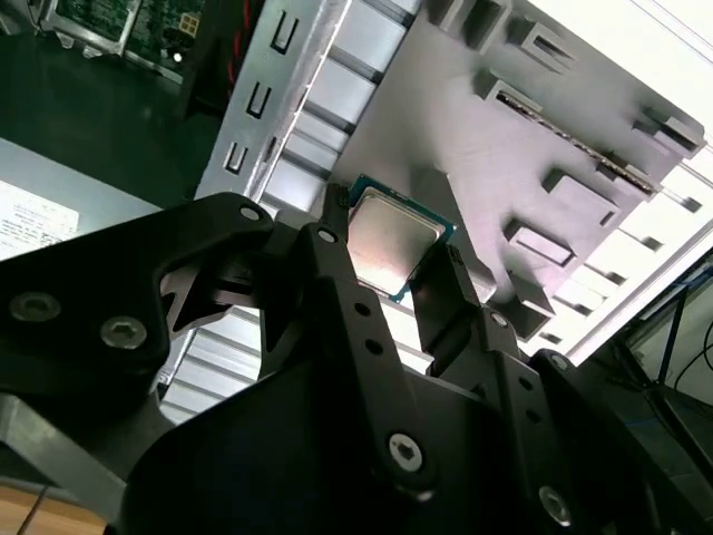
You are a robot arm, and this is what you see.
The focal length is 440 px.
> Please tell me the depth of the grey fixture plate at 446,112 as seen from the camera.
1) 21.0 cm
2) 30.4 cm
2)
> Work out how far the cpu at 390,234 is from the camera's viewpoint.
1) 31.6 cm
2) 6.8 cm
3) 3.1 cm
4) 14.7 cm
4)
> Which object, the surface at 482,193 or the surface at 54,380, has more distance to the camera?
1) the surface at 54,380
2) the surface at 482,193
2)
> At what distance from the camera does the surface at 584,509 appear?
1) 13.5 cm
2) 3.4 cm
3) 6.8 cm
3)
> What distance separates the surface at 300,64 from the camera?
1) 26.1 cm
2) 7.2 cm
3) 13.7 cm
3)
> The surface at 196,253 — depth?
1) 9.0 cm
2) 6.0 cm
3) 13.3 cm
1)
